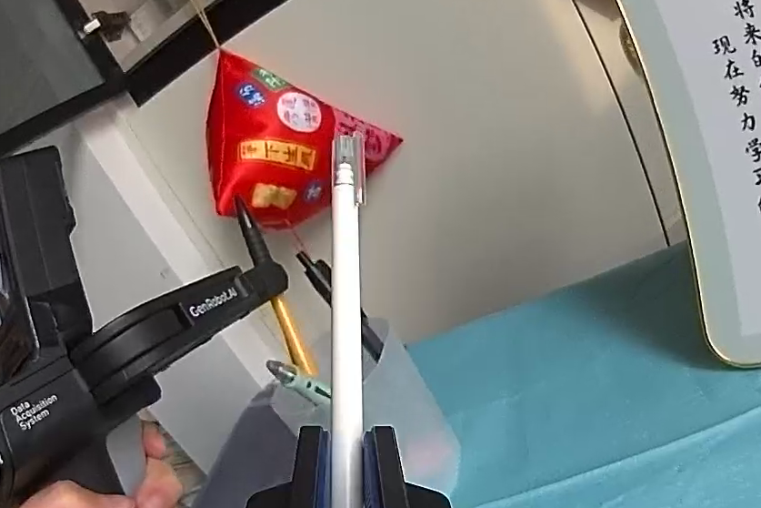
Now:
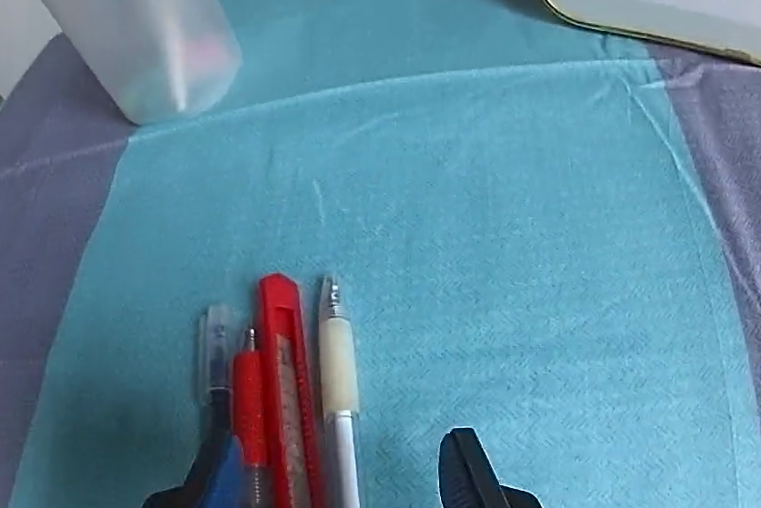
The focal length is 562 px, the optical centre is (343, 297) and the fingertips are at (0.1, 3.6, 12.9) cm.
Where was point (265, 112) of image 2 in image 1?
out of view
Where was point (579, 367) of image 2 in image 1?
out of view
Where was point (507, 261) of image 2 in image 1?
out of view
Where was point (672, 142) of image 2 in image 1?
out of view
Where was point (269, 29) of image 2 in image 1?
[479, 415]
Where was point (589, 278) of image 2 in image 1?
out of view
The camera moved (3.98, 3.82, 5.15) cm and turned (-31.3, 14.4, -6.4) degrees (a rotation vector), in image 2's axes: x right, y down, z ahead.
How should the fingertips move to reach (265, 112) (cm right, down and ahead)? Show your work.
In image 1: out of view, so can't triangulate
Depth by eye: about 24.4 cm
Right of the camera: about -3.5 cm
Down from the camera: about -8.4 cm
Offset = (right, down, depth) - fingertips = (-3.5, -8.4, 24.4) - (0.1, 3.6, 12.9) = (-3.6, -12.0, 11.5) cm
Between the fingers? no
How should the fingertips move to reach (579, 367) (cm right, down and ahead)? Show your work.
In image 1: out of view, so can't triangulate
Depth by eye: about 14.8 cm
Right of the camera: about 6.7 cm
Down from the camera: about 2.0 cm
Offset = (right, down, depth) - fingertips = (6.7, 2.0, 14.8) - (0.1, 3.6, 12.9) = (6.6, -1.6, 1.9) cm
Between the fingers? no
